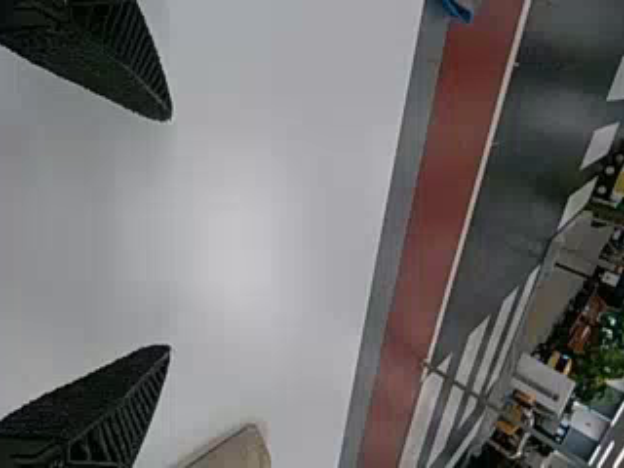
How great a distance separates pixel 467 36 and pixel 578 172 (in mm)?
4775

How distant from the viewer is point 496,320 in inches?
201.56

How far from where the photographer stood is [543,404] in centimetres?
678.8

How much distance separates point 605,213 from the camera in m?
7.257

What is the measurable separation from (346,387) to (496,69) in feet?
8.079

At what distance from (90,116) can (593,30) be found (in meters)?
4.774

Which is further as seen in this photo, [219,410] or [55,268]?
[219,410]

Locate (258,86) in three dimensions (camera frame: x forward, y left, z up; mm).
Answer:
(268, 33, 93)

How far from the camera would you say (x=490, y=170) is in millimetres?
3012

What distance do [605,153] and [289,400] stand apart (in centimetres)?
828.1

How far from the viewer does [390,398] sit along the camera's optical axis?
10.638 feet

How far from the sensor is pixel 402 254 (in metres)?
2.425

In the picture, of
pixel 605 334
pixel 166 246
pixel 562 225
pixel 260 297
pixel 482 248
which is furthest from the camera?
pixel 605 334

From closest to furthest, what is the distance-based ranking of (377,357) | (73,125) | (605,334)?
(73,125), (377,357), (605,334)

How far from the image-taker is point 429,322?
324.9cm

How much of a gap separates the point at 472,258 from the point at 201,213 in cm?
351.6

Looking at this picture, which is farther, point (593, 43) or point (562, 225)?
point (562, 225)

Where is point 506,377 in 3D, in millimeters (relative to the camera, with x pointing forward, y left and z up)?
(7064, -3356, -2482)

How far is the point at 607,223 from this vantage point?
7248 millimetres

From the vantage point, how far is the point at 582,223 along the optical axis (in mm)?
7214

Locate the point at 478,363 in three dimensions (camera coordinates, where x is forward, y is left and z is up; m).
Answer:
(5.260, -2.135, -1.661)

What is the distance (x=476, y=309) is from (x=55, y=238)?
4.473 m
